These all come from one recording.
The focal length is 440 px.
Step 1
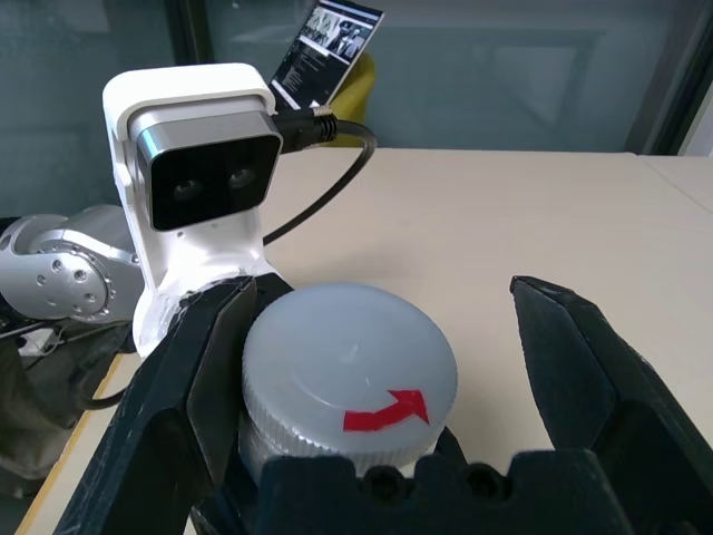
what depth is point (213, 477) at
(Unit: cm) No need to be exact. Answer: 8 cm.
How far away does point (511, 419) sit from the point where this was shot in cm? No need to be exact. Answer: 28 cm.
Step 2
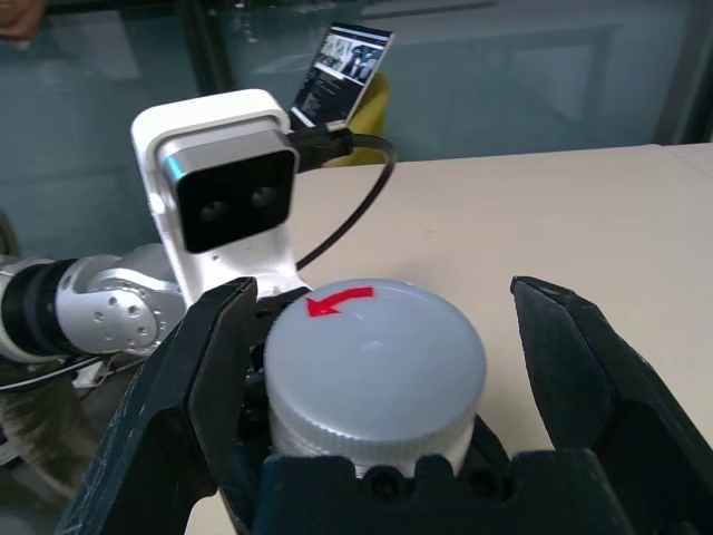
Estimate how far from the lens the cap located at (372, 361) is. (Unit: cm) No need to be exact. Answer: 10 cm.
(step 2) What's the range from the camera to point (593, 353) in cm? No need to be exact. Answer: 9 cm.
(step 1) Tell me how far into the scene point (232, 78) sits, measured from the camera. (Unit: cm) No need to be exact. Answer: 14 cm.
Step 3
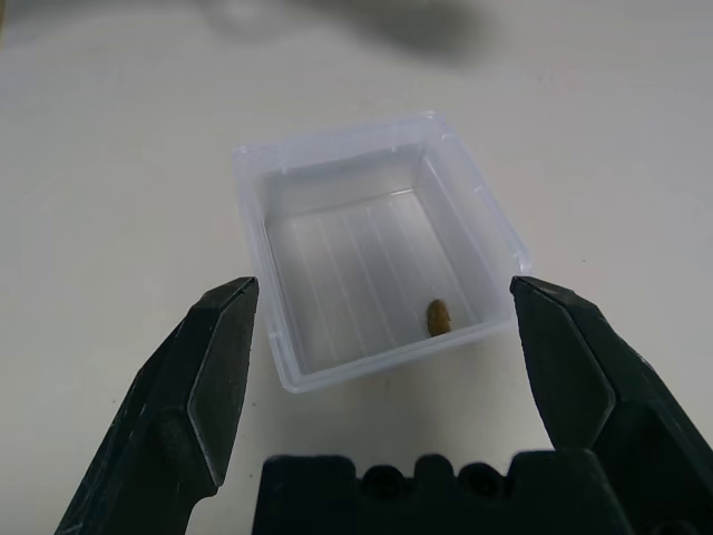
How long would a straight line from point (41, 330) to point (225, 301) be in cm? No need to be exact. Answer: 15 cm.
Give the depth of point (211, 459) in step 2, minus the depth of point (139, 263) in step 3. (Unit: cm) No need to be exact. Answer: -14 cm.
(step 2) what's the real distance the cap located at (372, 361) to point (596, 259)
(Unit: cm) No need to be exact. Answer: 40 cm.
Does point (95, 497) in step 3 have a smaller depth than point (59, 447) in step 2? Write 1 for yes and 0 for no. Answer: 1
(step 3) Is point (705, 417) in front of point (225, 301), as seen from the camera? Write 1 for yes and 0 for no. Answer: 0
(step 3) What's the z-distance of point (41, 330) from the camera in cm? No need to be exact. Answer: 20 cm.
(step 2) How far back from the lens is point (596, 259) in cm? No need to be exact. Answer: 42 cm.
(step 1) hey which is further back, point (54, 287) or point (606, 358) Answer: Point (54, 287).
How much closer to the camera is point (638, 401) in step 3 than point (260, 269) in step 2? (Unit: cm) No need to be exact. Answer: 12 cm.
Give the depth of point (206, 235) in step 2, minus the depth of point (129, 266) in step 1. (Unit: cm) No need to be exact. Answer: -4 cm.
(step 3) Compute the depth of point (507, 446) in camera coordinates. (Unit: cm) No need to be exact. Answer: 17 cm.
